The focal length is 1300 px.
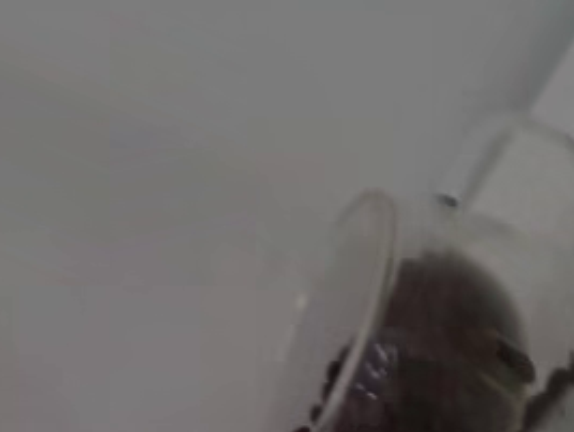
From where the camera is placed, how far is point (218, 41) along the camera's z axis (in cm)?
51.5

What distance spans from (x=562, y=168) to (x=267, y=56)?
133 mm

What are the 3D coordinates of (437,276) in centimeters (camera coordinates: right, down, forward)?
(3.8, 1.5, 33.0)

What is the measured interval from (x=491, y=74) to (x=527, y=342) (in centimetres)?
18.4

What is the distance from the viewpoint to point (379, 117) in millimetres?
523

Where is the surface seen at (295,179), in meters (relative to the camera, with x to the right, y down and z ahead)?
(0.004, -0.015, 0.537)

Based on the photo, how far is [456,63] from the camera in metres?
0.512

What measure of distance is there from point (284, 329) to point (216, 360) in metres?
0.035

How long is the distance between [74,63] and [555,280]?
0.226 m

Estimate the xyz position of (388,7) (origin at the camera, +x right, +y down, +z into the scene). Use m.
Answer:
(0.039, -0.080, 0.505)

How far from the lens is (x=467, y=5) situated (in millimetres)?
503

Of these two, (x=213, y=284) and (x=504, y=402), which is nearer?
(x=504, y=402)

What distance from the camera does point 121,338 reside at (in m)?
0.574

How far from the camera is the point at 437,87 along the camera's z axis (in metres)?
0.516

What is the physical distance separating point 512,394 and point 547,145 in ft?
0.508

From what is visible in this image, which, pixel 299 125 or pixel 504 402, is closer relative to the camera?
pixel 504 402

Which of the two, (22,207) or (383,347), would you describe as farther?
(22,207)

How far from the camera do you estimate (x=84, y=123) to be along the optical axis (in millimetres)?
533

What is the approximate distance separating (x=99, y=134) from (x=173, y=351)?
106 mm

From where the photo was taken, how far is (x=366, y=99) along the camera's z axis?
521 mm

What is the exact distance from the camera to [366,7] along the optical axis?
1.658 ft
